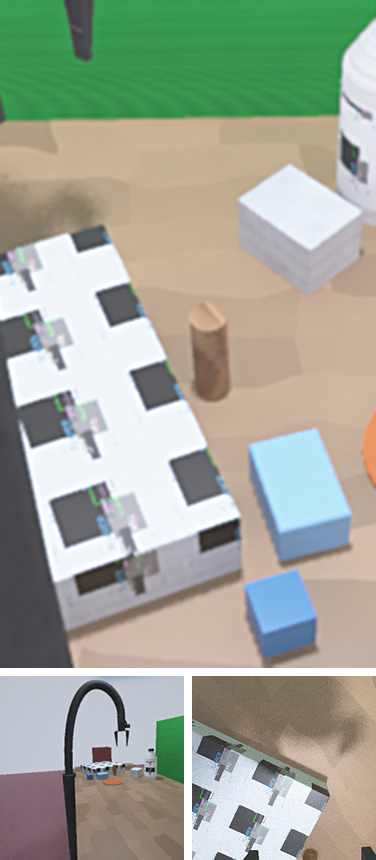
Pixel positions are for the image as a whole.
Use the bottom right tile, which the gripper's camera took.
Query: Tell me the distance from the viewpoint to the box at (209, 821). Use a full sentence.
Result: The box at (209, 821) sits 27.6 cm from the camera.
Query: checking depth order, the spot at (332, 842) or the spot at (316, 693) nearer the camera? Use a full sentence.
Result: In the comparison between the spot at (332, 842) and the spot at (316, 693), the closer to the camera is the spot at (316, 693).
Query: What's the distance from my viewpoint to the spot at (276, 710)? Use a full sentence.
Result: From where the picture was taken, the spot at (276, 710) is about 29.1 cm away.
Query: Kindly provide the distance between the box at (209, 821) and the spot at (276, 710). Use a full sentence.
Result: The estimated distance from the spot at (276, 710) to the box at (209, 821) is 16.2 cm.
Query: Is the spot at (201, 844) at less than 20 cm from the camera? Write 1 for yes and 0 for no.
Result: 0
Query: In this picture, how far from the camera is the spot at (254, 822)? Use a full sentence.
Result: The range from the camera to the spot at (254, 822) is 27.0 cm.
